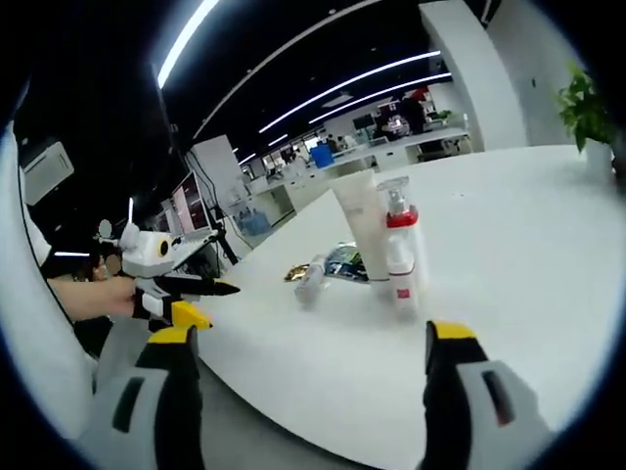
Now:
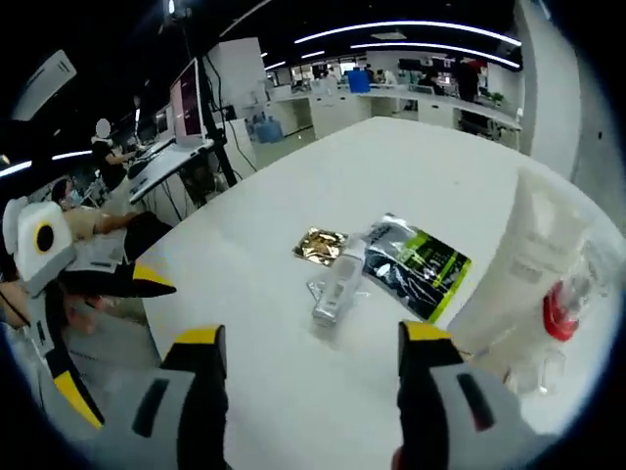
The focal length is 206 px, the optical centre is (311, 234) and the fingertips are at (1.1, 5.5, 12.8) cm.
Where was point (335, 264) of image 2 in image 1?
[306, 271]
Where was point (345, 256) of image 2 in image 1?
[311, 266]
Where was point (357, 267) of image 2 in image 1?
[317, 269]
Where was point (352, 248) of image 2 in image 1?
[314, 261]
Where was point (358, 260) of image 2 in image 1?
[318, 265]
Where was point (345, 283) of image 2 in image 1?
[311, 276]
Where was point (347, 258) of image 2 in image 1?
[312, 266]
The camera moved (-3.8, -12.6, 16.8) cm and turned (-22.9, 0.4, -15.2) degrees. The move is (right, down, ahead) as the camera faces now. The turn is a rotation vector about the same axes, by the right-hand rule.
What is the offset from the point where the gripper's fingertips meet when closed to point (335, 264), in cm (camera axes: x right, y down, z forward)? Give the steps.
In image 1: (306, 271)
Lens distortion: small
Without the rotation = (306, 271) rotated by (22.9, -0.4, 15.2) degrees = (306, 186)
Parallax in y = 186 - 264 = -78 px
Pixels from centre = 186 - 234 = -48 px
Depth = (focal length * move down - pixels from centre * move ahead) / parallax = (206 * (-12.6) - (-48) * 16.8) / (-78) = (-2595.6 - (-806.4)) / (-78) = -1789.2 / (-78) = 22.9 cm
Right of the camera ~ 2.8 cm
Down from the camera ~ 3.5 cm
Offset = (right, down, depth) - fingertips = (2.8, 3.5, 22.9) - (1.1, 5.5, 12.8) = (1.7, -2.0, 10.1) cm
Would the fingertips close on that exact spot? no
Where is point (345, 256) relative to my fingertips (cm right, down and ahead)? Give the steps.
In image 1: (311, 266)
Lens distortion: small
Without the rotation = (311, 266) rotated by (22.9, -0.4, 15.2) degrees = (312, 182)
Parallax in y = 182 - 256 = -74 px
Pixels from centre = 182 - 234 = -52 px
Depth = (focal length * move down - pixels from centre * move ahead) / parallax = (206 * (-12.6) - (-52) * 16.8) / (-74) = (-2595.6 - (-873.6)) / (-74) = -1722 / (-74) = 23.3 cm
Right of the camera = (x - centre x) * depth / focal length = (345 - 311) * 23.3 / 206 = 3.8 cm
Down from the camera = (y - centre y) * depth / focal length = (256 - 234) * 23.3 / 206 = 2.5 cm
Offset = (right, down, depth) - fingertips = (3.8, 2.5, 23.3) - (1.1, 5.5, 12.8) = (2.7, -3.0, 10.5) cm
Would the fingertips close on that exact spot? no
